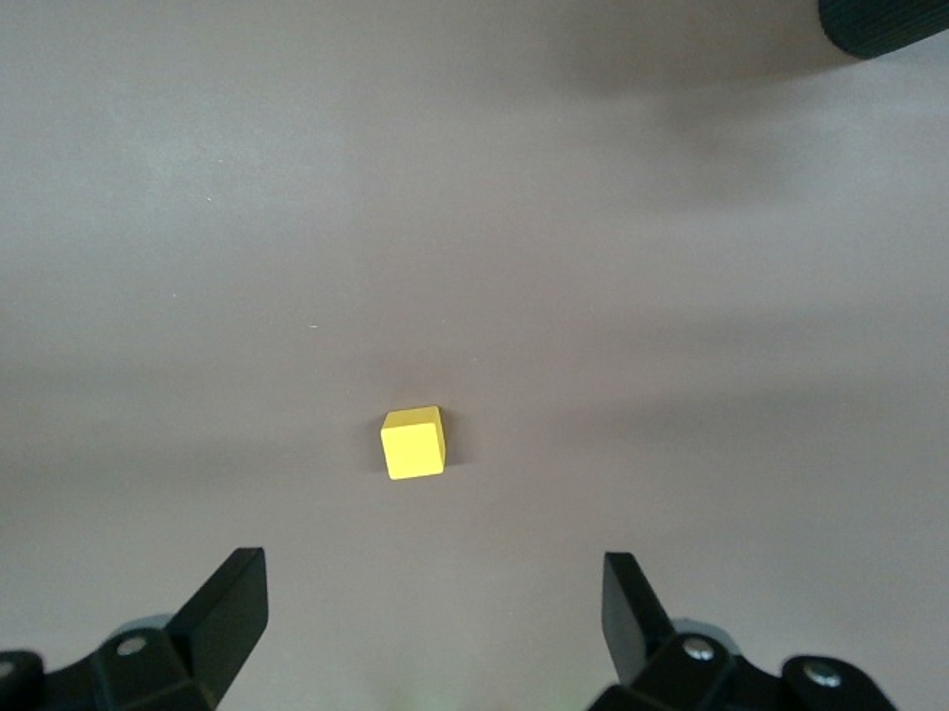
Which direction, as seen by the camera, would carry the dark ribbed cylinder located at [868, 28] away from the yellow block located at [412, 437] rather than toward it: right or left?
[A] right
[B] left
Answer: A
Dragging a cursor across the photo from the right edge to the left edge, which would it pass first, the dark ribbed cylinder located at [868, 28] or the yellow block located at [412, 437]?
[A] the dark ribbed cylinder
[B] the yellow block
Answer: A
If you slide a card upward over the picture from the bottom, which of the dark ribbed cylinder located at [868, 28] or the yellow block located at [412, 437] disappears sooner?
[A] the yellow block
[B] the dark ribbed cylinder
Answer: A
